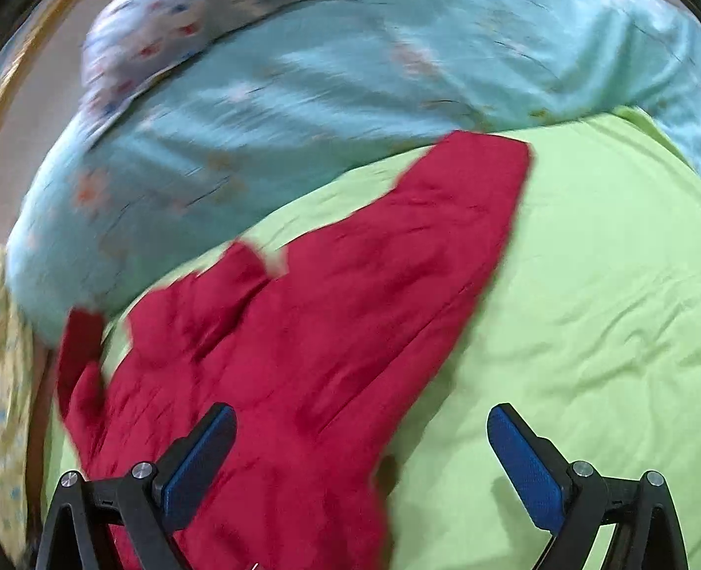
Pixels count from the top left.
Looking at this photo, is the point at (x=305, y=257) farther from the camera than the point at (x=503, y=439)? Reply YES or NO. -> YES
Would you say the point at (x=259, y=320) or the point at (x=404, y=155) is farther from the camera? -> the point at (x=404, y=155)
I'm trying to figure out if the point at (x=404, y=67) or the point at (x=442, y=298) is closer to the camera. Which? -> the point at (x=442, y=298)
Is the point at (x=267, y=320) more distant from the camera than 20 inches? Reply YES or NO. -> NO
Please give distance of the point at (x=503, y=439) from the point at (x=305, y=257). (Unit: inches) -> 7.2 inches
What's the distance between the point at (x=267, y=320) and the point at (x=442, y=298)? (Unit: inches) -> 7.2 inches
